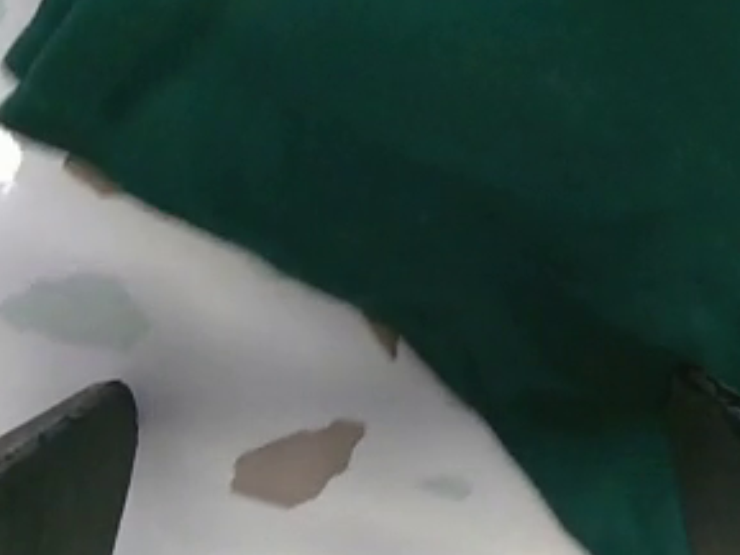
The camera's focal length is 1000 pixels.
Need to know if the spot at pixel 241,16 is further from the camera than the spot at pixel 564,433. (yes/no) no
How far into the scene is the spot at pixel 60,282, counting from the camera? 149 mm
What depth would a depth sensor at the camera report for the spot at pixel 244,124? 140 mm
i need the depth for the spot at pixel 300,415 159 mm
